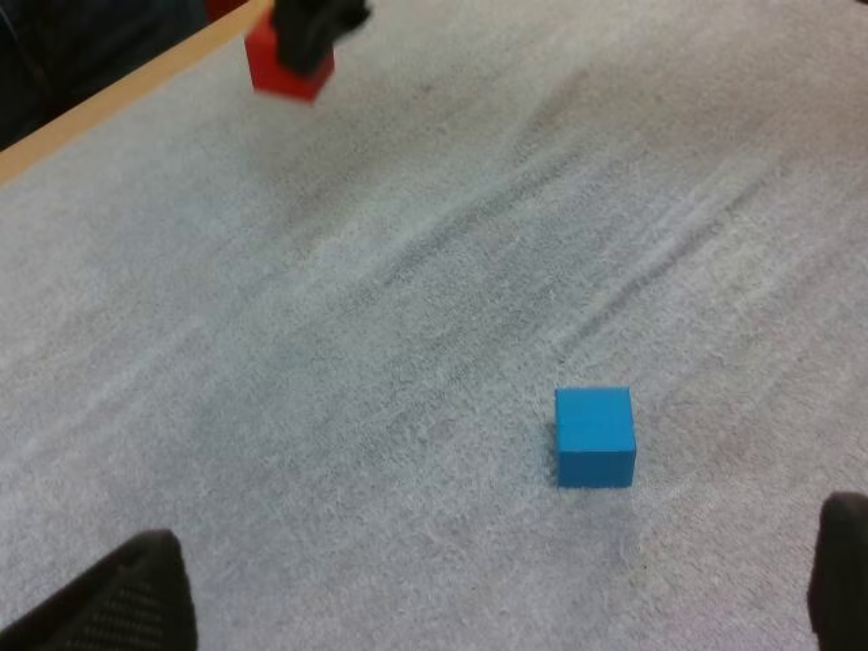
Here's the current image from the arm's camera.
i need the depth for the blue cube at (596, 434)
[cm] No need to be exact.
about 40cm
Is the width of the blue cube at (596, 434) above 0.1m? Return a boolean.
false
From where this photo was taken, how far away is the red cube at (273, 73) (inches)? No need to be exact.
about 20in
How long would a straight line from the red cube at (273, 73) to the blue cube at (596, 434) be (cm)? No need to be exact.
about 29cm
